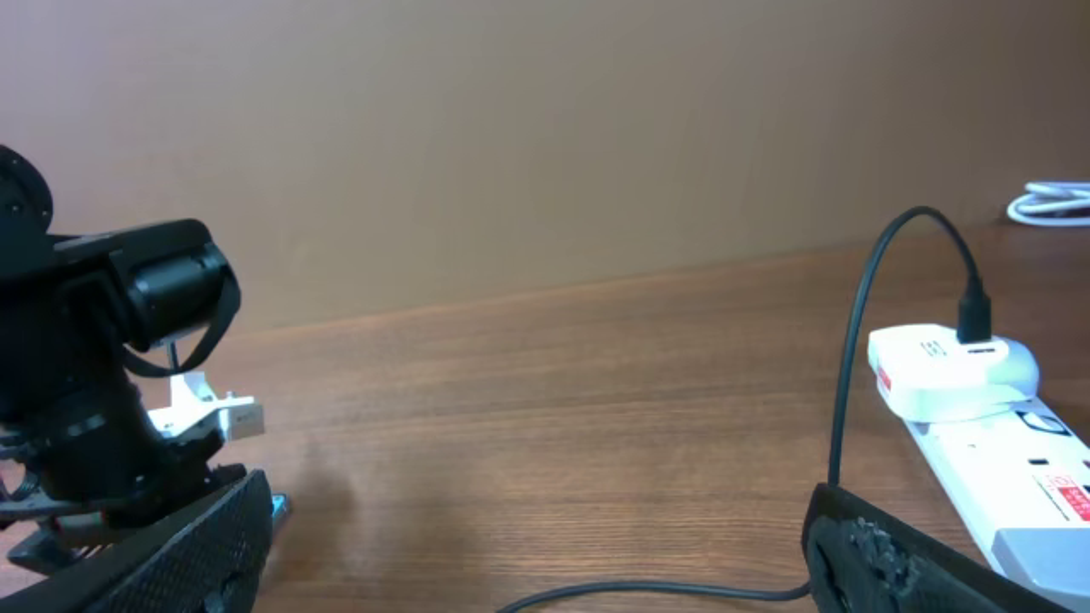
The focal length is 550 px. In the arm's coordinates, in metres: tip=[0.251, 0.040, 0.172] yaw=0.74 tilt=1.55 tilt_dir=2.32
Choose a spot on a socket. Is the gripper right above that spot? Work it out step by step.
Socket: pixel (1005, 460)
Where the gripper would land: below the image
Error right in the image ≈ 0.195 m
Error up in the image ≈ 0.141 m
Image right, in the arm's axes = (cos(yaw), sin(yaw)) = (cos(0.74), sin(0.74)) = (0.738, 0.674)
Image up, in the arm's axes = (-sin(yaw), cos(yaw)) = (-0.674, 0.738)
Move = error right × image right + error up × image up = 0.195 × (0.738, 0.674) + 0.141 × (-0.674, 0.738) = (0.049, 0.235) m
Goal = tip + move = (0.251, 0.040) + (0.049, 0.235) = (0.300, 0.275) m
Length of the move = √(0.049² + 0.235²) = 0.240 m
Lined up (within 0.02 m)? 0.240 ≥ 0.02, so no
